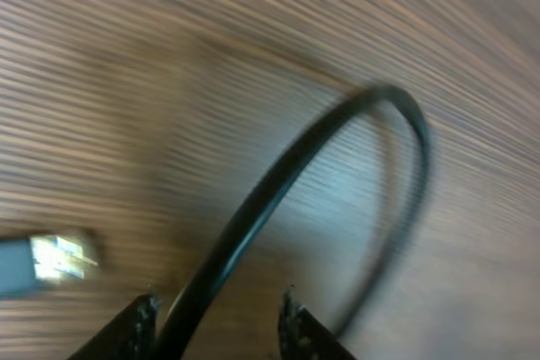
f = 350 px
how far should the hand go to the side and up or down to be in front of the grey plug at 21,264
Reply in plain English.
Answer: Move the gripper 0.053 meters to the left and 0.014 meters up.
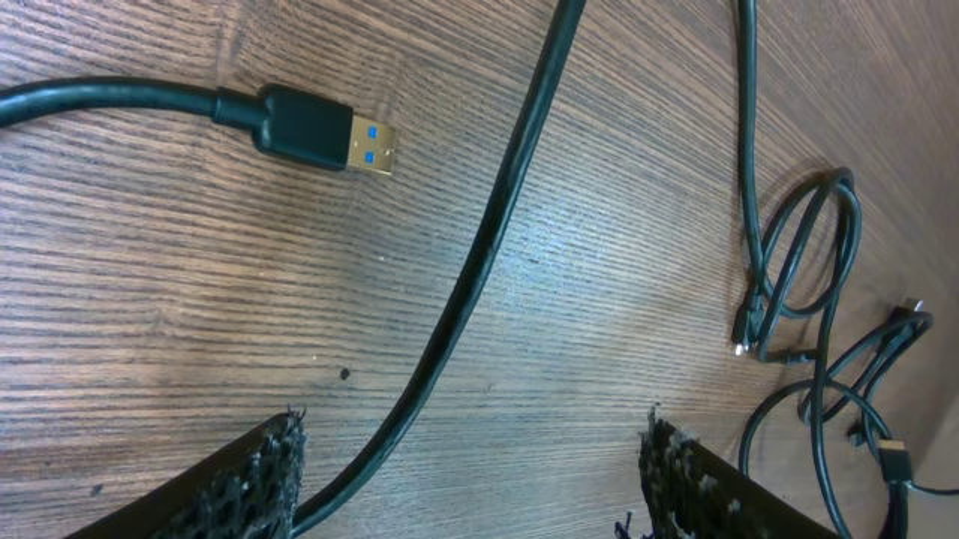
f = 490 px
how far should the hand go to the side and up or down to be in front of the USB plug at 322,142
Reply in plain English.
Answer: Move the gripper 0.034 meters to the left and 0.050 meters up.
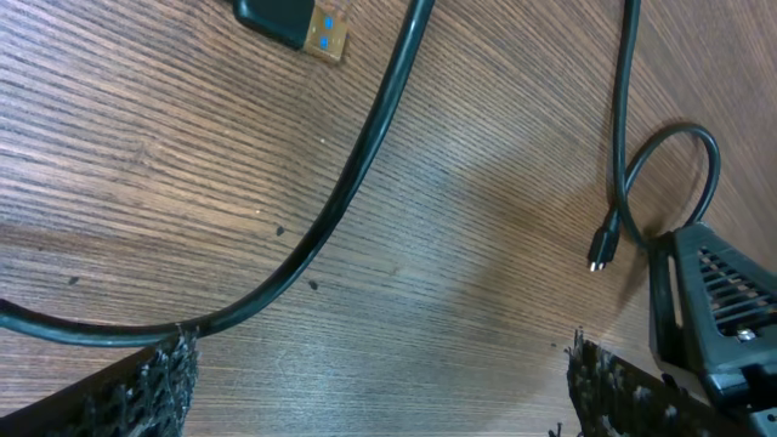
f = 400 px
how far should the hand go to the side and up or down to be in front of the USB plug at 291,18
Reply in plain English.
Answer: Move the gripper 0.027 meters to the left and 0.074 meters up.
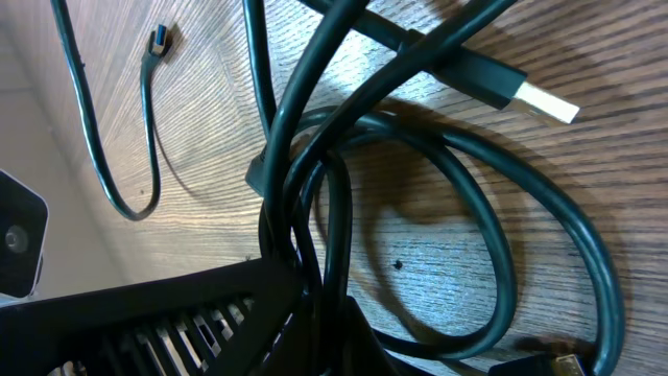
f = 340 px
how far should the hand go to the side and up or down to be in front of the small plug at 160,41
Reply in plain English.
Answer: Move the gripper 0.098 meters to the left and 0.067 meters up.
